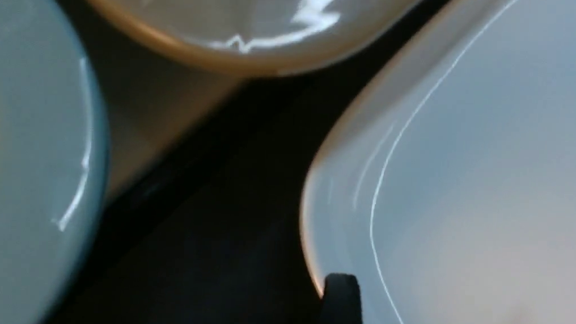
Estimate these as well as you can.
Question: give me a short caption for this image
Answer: Close-up of parts of three glossy dishes on a mostly dark surface.

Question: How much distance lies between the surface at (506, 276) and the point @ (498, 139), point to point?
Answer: Around 0.043 metres

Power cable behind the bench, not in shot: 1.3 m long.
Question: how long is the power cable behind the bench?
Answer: The power cable is 1.3 m long.

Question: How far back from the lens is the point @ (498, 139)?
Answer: Around 0.164 metres

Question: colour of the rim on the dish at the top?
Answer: Brownish orange

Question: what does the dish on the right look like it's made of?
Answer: It looks like glazed ceramic.

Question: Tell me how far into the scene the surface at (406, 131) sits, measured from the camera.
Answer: Around 0.157 metres

